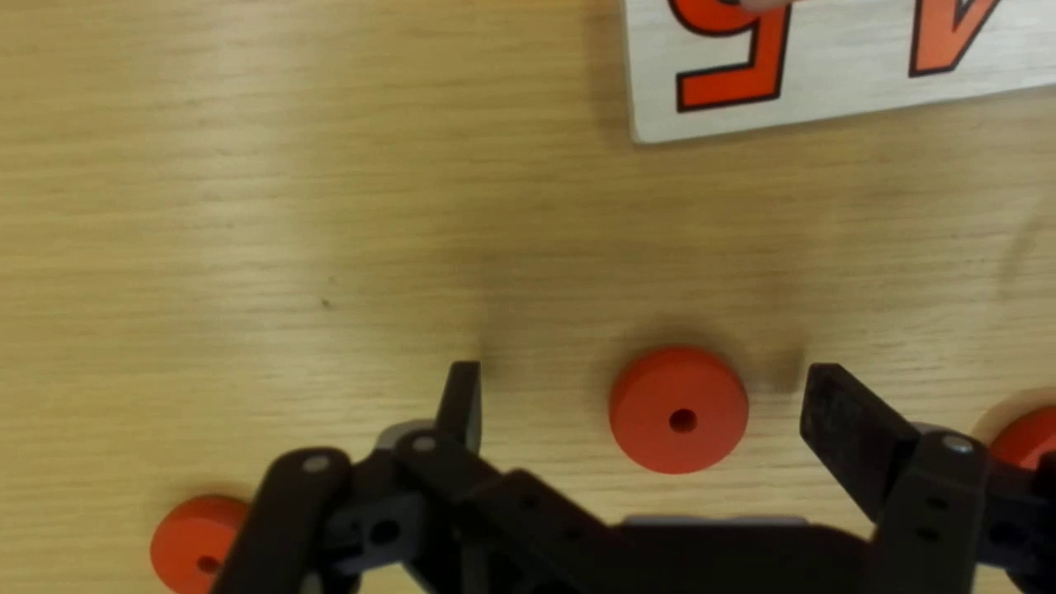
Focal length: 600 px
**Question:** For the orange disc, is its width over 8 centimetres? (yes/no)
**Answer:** No

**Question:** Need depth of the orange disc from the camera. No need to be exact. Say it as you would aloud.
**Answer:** Sixteen centimetres

